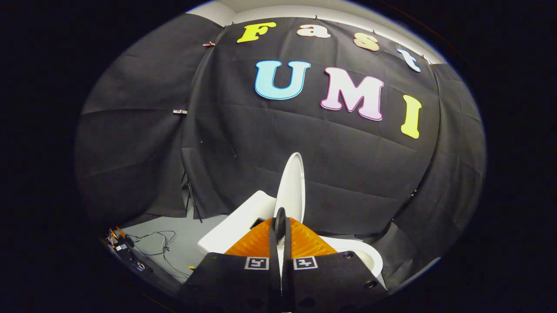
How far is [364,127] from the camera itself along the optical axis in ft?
2.19

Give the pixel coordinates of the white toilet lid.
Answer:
(292, 187)

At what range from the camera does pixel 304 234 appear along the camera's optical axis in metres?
0.10

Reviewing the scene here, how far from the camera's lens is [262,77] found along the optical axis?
74.3 cm

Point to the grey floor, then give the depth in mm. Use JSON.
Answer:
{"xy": [191, 230], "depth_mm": 1010}

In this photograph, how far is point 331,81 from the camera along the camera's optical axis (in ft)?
2.13

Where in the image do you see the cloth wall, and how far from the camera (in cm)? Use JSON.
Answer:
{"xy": [348, 174], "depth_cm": 75.3}

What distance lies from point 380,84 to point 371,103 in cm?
18.5

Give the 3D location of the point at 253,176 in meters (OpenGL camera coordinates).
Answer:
(-0.189, -0.108, -0.919)

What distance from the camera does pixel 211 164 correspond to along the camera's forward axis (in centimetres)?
100.7

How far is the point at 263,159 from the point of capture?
86.6 cm

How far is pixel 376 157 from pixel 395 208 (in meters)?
0.49

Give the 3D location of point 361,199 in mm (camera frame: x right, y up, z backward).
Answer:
(496, -269, -771)

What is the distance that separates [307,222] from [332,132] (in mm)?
707

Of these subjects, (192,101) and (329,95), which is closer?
(329,95)

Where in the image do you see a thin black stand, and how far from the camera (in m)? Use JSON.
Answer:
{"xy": [191, 197], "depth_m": 1.164}

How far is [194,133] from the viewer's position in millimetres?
957

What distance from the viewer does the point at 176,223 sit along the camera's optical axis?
1.02m

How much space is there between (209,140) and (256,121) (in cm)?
41.6

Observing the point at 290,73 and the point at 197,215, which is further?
the point at 197,215

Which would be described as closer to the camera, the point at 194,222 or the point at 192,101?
the point at 192,101
